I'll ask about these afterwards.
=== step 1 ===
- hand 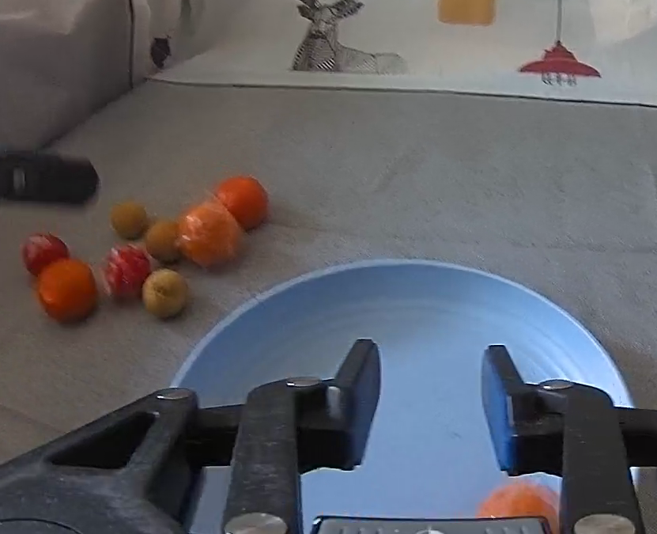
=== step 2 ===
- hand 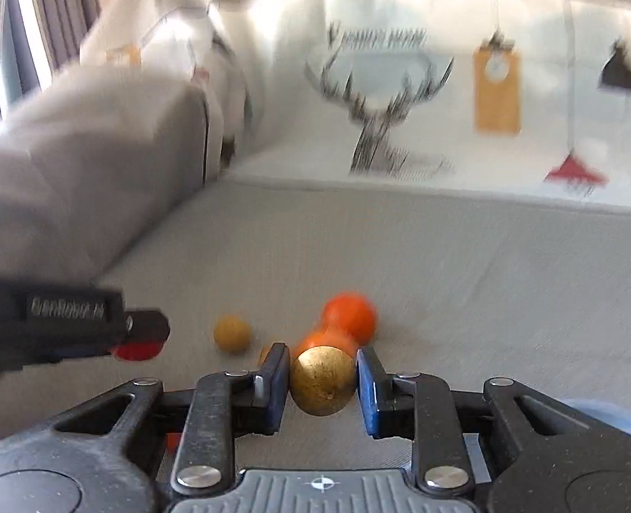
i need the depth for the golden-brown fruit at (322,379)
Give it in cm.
12.3cm
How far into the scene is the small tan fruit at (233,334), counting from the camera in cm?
27.7cm
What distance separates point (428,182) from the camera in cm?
44.7cm
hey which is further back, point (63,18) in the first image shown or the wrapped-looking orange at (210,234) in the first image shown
Point (63,18) in the first image shown
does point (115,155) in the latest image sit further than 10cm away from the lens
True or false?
True
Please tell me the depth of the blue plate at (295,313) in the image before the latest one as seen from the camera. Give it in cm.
30.0cm
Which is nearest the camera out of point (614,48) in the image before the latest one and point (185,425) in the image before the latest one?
Point (185,425) in the image before the latest one
